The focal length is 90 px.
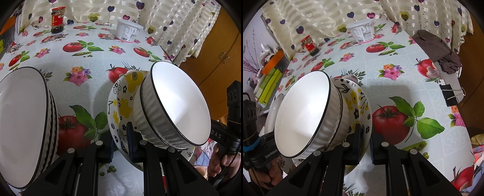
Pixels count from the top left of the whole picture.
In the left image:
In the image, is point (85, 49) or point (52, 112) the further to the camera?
point (85, 49)

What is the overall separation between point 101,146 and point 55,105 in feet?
0.269

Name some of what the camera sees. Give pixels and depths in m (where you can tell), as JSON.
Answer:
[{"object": "heart-patterned curtain", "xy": [165, 19]}, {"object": "glass jar", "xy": [57, 19]}, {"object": "white plastic tub", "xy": [127, 32], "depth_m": 0.293}, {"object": "white ribbed bowl", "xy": [179, 103]}, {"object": "flowered bowl", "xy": [120, 103], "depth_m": 0.124}, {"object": "desk", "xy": [93, 60], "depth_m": 0.210}]

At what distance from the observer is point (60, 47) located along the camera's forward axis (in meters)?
0.208

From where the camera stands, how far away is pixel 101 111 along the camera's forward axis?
151mm

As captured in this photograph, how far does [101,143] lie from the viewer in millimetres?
75

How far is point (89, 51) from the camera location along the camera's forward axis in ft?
0.746

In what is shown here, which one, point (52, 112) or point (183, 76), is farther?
point (183, 76)

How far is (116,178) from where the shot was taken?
3.94 inches

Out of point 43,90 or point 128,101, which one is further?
point 128,101

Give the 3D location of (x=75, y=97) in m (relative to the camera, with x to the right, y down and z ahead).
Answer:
(-0.077, -0.006, 0.148)

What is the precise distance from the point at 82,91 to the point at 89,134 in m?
0.077

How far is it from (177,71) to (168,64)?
0.069 ft

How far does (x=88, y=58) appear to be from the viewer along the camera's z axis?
209 mm

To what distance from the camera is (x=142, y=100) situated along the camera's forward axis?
9.8 cm

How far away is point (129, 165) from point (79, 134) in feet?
0.293

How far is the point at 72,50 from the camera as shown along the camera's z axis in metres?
0.213

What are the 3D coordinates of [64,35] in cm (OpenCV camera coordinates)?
(-22.8, -27.1, 25.6)
